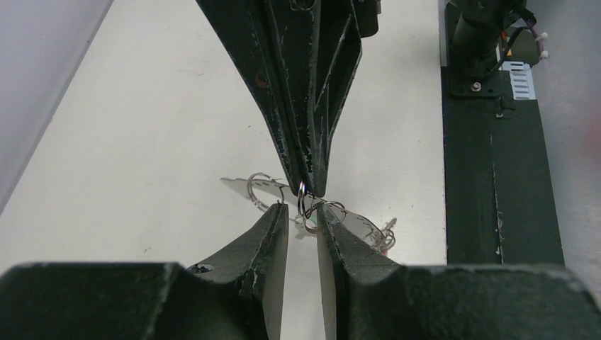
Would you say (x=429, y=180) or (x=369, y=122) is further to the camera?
(x=369, y=122)

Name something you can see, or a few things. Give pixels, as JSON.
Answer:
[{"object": "small metal ring", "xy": [301, 200]}]

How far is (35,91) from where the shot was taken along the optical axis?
560 mm

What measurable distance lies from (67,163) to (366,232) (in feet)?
1.718

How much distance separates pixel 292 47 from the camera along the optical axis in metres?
0.108

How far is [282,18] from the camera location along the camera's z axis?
0.104 meters

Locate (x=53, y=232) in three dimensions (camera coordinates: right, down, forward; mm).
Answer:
(-401, 97, 485)

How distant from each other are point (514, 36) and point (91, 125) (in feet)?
2.338

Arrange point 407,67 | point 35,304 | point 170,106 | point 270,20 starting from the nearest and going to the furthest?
1. point 35,304
2. point 270,20
3. point 407,67
4. point 170,106

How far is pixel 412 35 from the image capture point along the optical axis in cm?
51.8

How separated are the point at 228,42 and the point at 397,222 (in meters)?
0.346

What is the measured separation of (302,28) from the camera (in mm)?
106

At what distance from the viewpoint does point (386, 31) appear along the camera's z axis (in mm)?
531

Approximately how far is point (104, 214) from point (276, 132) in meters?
0.478

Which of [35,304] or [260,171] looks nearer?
[35,304]

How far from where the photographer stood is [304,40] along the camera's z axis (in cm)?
10.7

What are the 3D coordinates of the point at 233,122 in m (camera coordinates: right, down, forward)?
(-0.117, -0.081, 0.509)

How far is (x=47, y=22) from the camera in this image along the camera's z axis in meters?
0.574
